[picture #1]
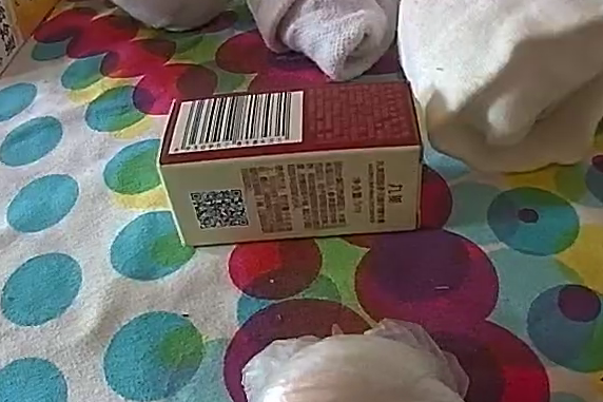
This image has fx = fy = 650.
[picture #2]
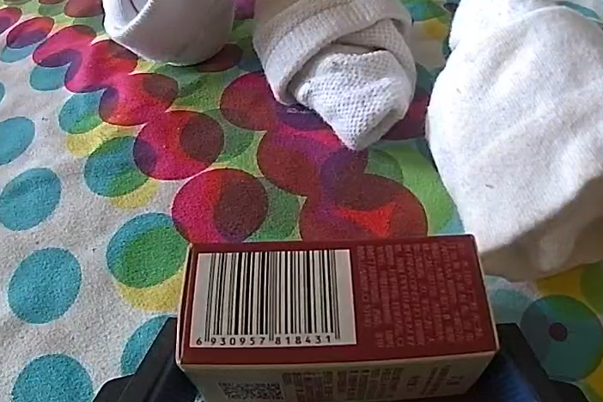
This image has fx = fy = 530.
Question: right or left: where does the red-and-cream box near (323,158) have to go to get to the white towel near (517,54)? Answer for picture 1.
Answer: right

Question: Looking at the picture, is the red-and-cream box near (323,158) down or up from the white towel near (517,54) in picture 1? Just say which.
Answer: down

